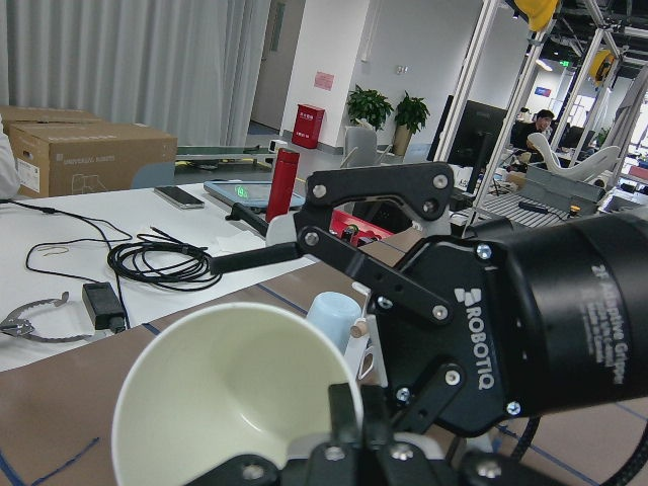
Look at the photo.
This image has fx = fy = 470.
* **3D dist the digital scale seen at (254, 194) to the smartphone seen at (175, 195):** 24.7 centimeters
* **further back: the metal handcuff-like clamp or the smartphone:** The smartphone
